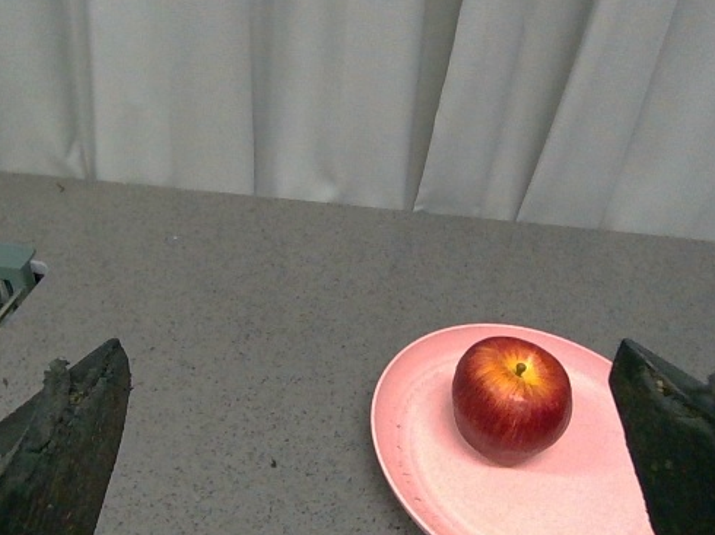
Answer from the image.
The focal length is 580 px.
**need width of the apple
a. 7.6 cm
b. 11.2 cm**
a

